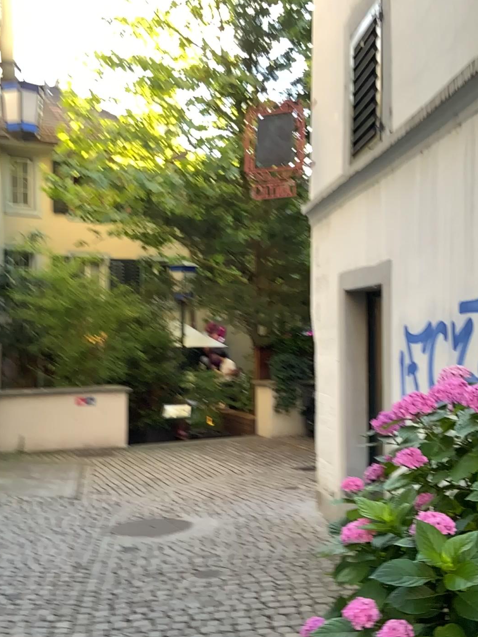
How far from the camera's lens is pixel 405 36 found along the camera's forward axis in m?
4.56

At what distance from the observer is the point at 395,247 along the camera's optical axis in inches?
184

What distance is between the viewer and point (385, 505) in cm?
192

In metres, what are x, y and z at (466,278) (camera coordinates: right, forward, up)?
(1.10, 3.48, 0.19)

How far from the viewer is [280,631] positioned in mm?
3540

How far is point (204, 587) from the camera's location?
4.29 meters

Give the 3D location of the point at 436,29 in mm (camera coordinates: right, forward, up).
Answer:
(1064, 3946, 1555)

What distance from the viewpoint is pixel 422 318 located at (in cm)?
413

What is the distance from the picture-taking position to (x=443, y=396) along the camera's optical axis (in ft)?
6.11

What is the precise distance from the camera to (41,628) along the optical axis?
364cm

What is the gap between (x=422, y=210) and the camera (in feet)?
13.6
